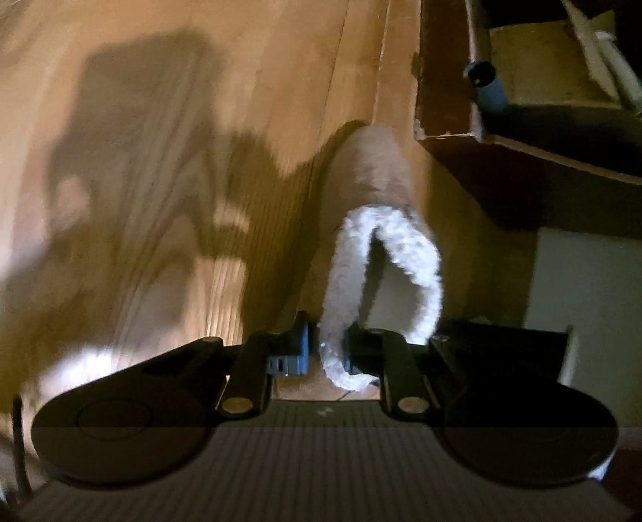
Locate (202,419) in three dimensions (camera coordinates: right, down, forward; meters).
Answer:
(-0.027, 0.035, 0.055)

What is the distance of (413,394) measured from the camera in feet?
0.217

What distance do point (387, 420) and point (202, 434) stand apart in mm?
40

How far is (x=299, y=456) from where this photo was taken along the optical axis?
4.7 centimetres

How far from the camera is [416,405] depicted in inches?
2.43

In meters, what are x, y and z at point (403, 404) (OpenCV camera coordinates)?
(0.018, 0.034, 0.062)

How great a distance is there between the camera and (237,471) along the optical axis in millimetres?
42

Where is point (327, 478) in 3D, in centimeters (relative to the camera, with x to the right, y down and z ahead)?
(0.0, 3.8, 4.2)

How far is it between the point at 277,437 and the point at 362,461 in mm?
18

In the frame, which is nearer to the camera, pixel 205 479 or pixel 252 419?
pixel 205 479

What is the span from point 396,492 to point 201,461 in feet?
0.116

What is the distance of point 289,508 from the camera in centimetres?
3.5

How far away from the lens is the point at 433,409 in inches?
2.36

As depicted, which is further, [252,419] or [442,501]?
[252,419]

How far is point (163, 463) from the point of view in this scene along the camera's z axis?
40 millimetres

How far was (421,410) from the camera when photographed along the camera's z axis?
60 millimetres

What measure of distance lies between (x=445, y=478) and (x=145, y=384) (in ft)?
0.241

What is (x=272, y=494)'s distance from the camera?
38 mm
